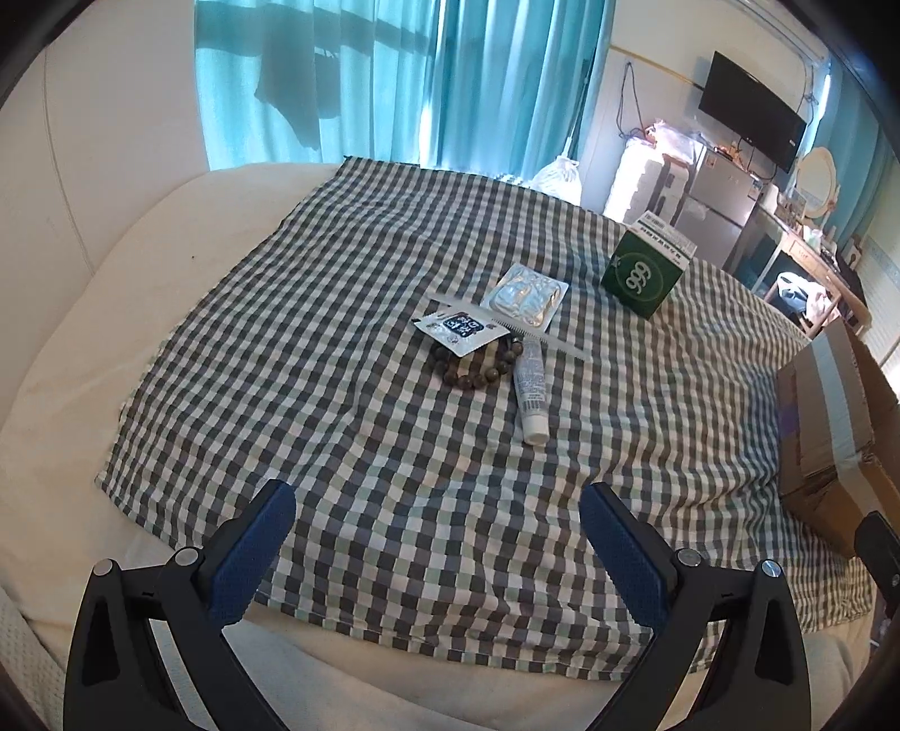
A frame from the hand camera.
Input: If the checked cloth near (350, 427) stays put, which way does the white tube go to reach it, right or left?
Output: left
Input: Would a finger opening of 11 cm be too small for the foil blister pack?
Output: no
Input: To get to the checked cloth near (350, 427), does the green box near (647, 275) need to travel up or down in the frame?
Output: down
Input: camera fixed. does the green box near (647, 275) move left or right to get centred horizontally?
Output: left
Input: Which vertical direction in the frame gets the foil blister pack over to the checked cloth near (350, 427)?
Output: down
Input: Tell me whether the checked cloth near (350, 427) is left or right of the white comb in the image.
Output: left
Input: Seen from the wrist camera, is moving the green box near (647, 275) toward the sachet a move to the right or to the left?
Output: left
